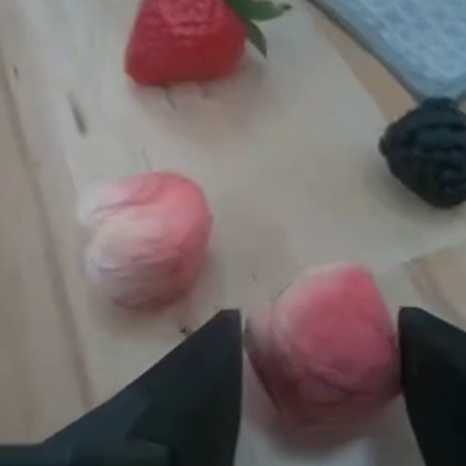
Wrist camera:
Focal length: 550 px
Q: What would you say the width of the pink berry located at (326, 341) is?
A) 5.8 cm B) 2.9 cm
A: B
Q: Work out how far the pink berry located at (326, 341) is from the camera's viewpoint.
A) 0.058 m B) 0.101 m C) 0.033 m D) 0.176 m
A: B
